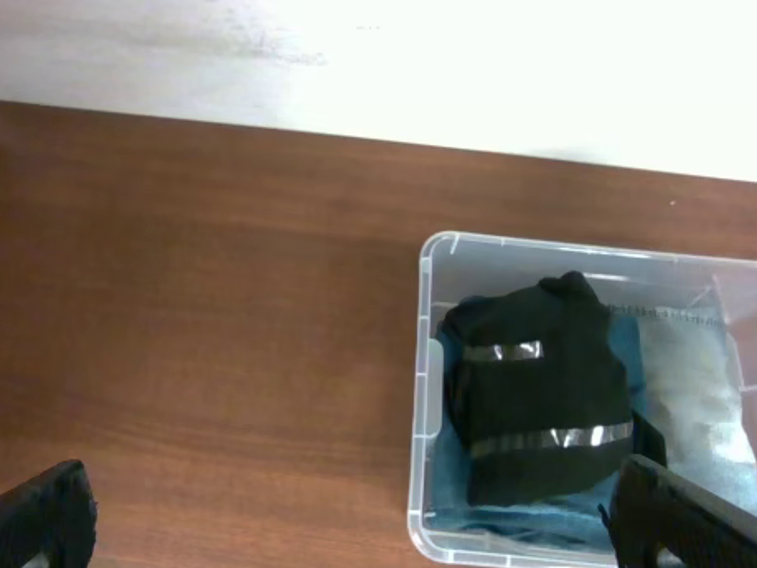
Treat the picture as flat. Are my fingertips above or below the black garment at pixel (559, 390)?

below

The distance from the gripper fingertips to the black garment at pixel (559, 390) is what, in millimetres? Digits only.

392

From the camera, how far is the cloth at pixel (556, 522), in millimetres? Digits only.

434

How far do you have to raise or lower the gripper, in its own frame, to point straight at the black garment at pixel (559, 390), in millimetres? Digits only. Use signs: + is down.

193

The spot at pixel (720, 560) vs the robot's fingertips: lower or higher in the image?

lower

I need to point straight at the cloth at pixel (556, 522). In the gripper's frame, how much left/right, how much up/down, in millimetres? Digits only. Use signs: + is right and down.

[160, 282]

